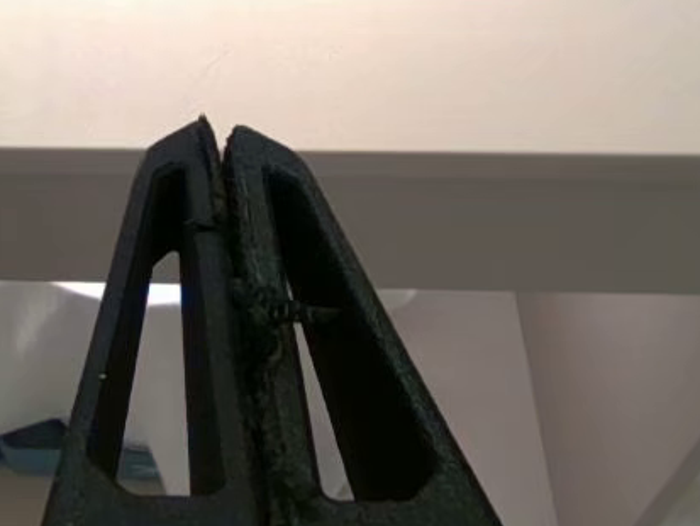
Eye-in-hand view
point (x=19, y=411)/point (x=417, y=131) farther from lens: point (x=19, y=411)
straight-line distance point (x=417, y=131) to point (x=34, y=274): 7 in
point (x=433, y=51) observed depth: 18 in
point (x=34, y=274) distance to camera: 19 in
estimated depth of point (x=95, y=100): 17 in
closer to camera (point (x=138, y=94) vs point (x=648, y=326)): point (x=138, y=94)
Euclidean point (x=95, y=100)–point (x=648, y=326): 16 in
